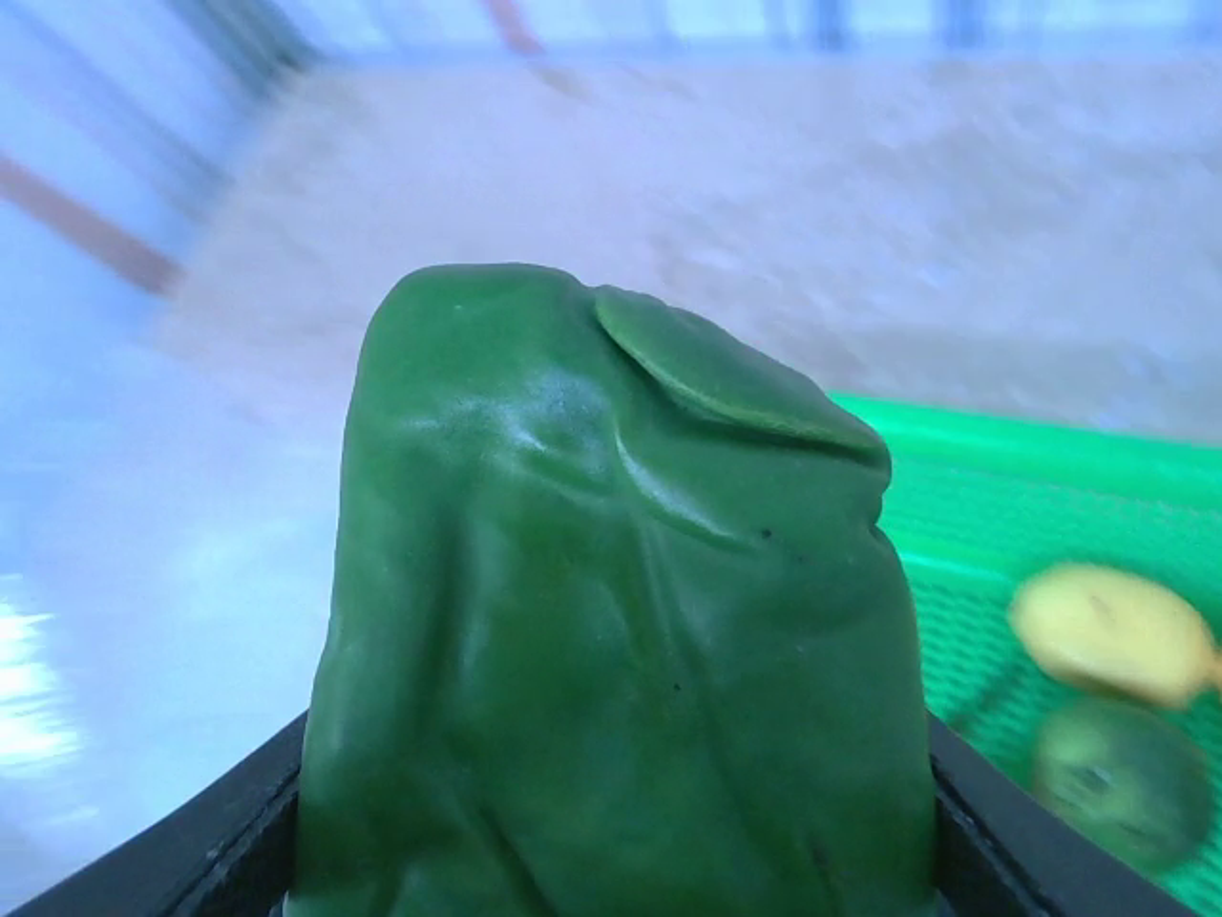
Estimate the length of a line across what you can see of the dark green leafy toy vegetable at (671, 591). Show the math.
True size ~ 5.8 cm
Edge pixels: (333, 591), (907, 591)
Size in pixels = 907 - 333 = 574 px
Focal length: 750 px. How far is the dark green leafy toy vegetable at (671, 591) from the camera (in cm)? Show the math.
Distance = focal length * true size / size in pixels = 750 * 5.8 / 574 = 7.6 cm
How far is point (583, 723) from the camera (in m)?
0.072
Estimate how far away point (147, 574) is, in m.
0.547
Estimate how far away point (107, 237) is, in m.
0.677
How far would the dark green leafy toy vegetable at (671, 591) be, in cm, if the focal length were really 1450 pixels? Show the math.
Distance = focal length * true size / size in pixels = 1450 * 5.8 / 574 = 14.7 cm
